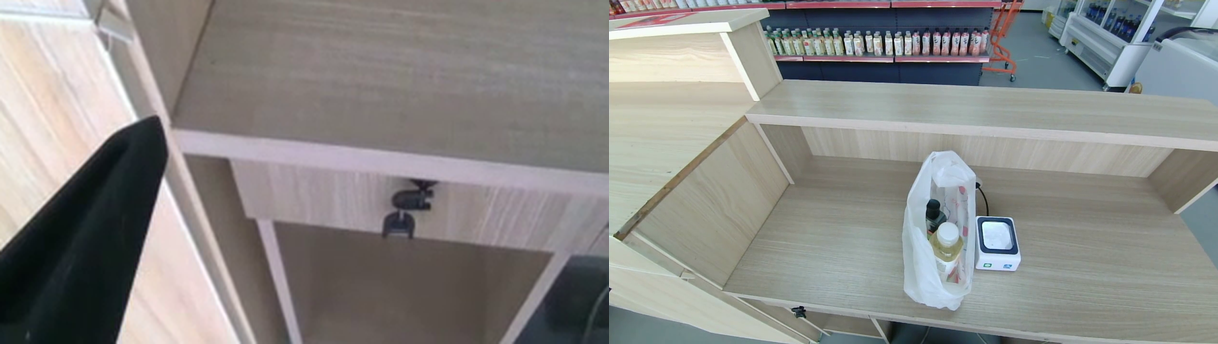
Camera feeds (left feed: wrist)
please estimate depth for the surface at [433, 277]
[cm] 98.0 cm
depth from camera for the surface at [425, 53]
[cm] 45.5 cm
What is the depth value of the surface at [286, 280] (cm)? 70.8 cm
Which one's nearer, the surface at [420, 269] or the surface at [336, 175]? the surface at [336, 175]
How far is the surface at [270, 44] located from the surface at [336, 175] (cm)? 10.6 cm
